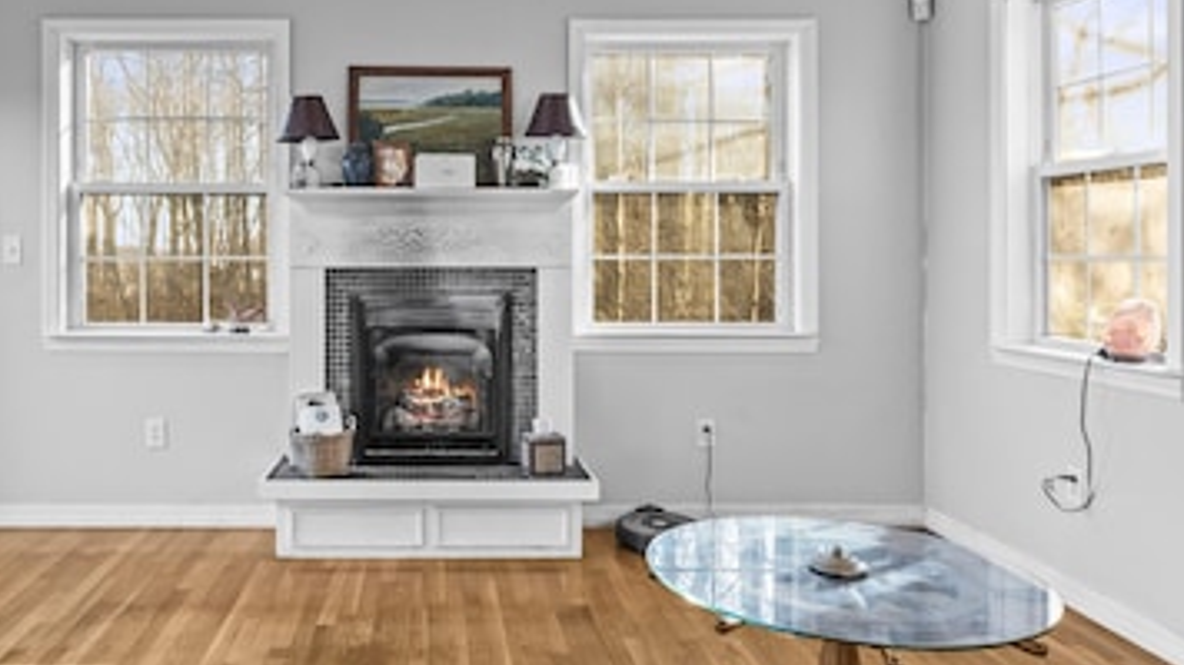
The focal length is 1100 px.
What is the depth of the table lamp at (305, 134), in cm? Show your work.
Edges: (322, 96), (295, 184)
Real span ≈ 36.9 cm
Span in pixels = √((322 − 295)² + (184 − 96)²) = 92 px
Depth = focal length × real span ÷ span in pixels = 1100 × 36.9 ÷ 92 = 441.2 cm
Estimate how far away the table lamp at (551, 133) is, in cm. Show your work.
Edges: (543, 92), (574, 186)
Real span ≈ 39.7 cm
Span in pixels = √((574 − 543)² + (186 − 92)²) = 99 px
Depth = focal length × real span ÷ span in pixels = 1100 × 39.7 ÷ 99 = 441.1 cm
